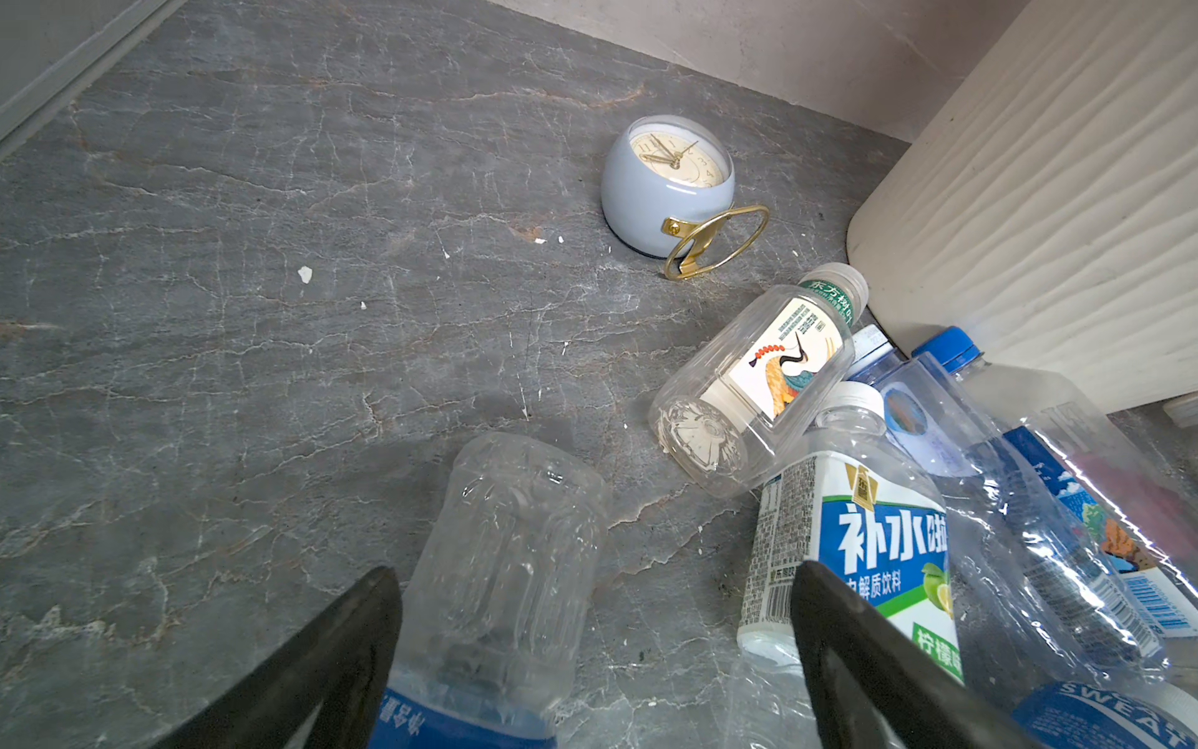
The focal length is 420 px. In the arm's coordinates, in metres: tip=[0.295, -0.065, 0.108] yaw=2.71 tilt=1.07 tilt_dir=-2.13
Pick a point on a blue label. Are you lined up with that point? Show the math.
Blue label: at (409, 724)
Where the gripper would land if lowered vertically: (540, 623)
Offset right in the image ≈ -0.039 m
Offset up in the image ≈ -0.023 m
Image right, in the arm's axes = (cos(yaw), sin(yaw)) = (cos(2.71), sin(2.71)) = (-0.908, 0.418)
Image up, in the arm's axes = (-sin(yaw), cos(yaw)) = (-0.418, -0.908)
Move = offset right × image right + offset up × image up = -0.039 × (-0.908, 0.418) + (-0.023) × (-0.418, -0.908) = (0.045, 0.005) m
Target = tip + move = (0.295, -0.065) + (0.045, 0.005) = (0.340, -0.060) m
Length of the move = √(0.045² + 0.005²) = 0.045 m
Lined up (within 0.02 m)? 0.045 ≥ 0.02, so no
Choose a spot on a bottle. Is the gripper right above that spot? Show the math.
Bottle: at (734, 407)
Where the gripper would land if lowered vertically: (540, 623)
Offset right in the image ≈ 0.068 m
Offset up in the image ≈ 0.070 m
Image right, in the arm's axes = (cos(yaw), sin(yaw)) = (cos(2.71), sin(2.71)) = (-0.908, 0.418)
Image up, in the arm's axes = (-sin(yaw), cos(yaw)) = (-0.418, -0.908)
Move = offset right × image right + offset up × image up = 0.068 × (-0.908, 0.418) + 0.070 × (-0.418, -0.908) = (-0.091, -0.035) m
Target = tip + move = (0.295, -0.065) + (-0.091, -0.035) = (0.204, -0.100) m
Length of the move = √((-0.091)² + (-0.035)²) = 0.097 m
Lined up (within 0.02 m)? 0.097 ≥ 0.02, so no
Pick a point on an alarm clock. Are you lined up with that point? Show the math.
Alarm clock: at (667, 191)
Where the gripper would land if lowered vertically: (540, 623)
Offset right in the image ≈ 0.053 m
Offset up in the image ≈ 0.201 m
Image right, in the arm's axes = (cos(yaw), sin(yaw)) = (cos(2.71), sin(2.71)) = (-0.908, 0.418)
Image up, in the arm's axes = (-sin(yaw), cos(yaw)) = (-0.418, -0.908)
Move = offset right × image right + offset up × image up = 0.053 × (-0.908, 0.418) + 0.201 × (-0.418, -0.908) = (-0.132, -0.160) m
Target = tip + move = (0.295, -0.065) + (-0.132, -0.160) = (0.163, -0.225) m
Length of the move = √((-0.132)² + (-0.160)²) = 0.207 m
Lined up (within 0.02 m)? 0.207 ≥ 0.02, so no
